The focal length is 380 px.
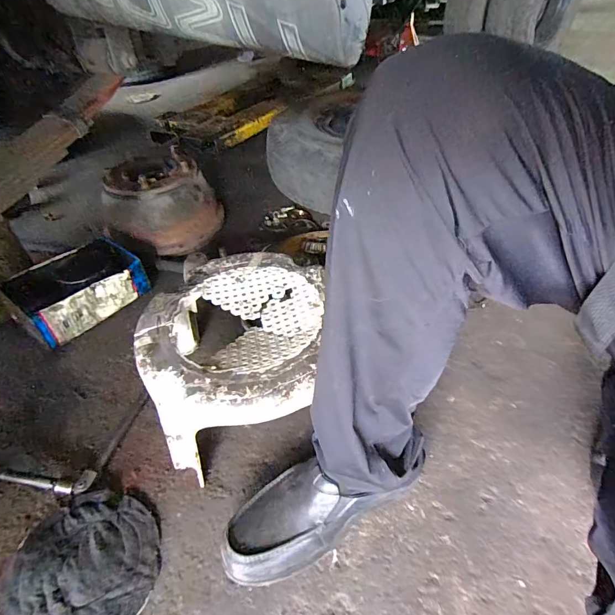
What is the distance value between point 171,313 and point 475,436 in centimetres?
52.9

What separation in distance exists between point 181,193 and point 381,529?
34.05 inches

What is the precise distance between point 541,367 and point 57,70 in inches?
41.86

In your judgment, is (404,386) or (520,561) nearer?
(404,386)

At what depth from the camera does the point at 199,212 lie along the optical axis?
106.6cm

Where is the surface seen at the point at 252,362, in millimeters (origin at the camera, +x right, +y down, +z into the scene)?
(-75, 73, 519)

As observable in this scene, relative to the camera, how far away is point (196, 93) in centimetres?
250.0

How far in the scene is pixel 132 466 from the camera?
612 millimetres

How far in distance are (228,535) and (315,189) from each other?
0.909m

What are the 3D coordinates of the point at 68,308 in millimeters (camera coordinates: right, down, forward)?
(-485, 1, 773)

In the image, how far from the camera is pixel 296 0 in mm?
337

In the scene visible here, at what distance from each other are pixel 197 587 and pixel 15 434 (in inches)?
16.51

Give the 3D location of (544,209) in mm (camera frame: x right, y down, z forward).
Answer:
(163, -67, 262)

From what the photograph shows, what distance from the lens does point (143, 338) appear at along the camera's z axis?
0.555m

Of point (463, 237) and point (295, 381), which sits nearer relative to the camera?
point (463, 237)

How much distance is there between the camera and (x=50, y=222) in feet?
3.936

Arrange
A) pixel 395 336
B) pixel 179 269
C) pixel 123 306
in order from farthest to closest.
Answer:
1. pixel 179 269
2. pixel 123 306
3. pixel 395 336

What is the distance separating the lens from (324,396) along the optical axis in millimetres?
387

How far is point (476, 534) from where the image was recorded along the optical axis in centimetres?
53.1

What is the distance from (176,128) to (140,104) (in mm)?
993

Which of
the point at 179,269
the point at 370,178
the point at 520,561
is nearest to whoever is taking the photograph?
the point at 370,178

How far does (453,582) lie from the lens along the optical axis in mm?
494

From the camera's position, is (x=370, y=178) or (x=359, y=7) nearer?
(x=370, y=178)
